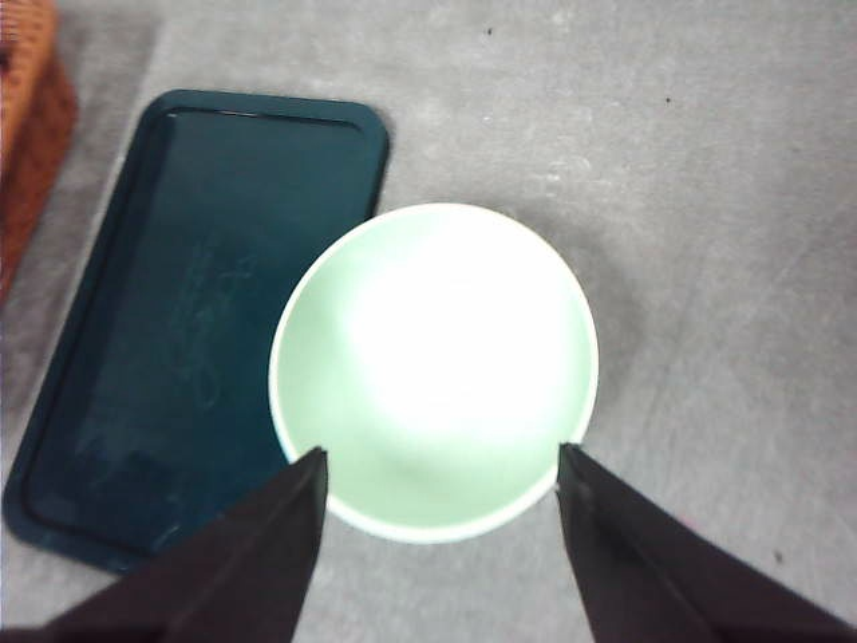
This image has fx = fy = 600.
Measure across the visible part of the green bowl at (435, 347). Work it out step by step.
Physical span ≈ 13.9 cm
Edges: (433, 204), (433, 541)
Span in pixels = 541 - 204 = 337 px
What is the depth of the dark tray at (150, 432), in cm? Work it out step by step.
Physical span ≈ 26.8 cm
Edges: (111, 570), (281, 98)
Span in pixels = √((281 - 111)² + (570 - 98)²) = 502 px
Depth = focal length × physical span / span in pixels = 600 × 26.8 / 502 = 32.0 cm
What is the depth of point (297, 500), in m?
0.102
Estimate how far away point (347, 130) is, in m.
0.342
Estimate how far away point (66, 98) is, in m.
0.375
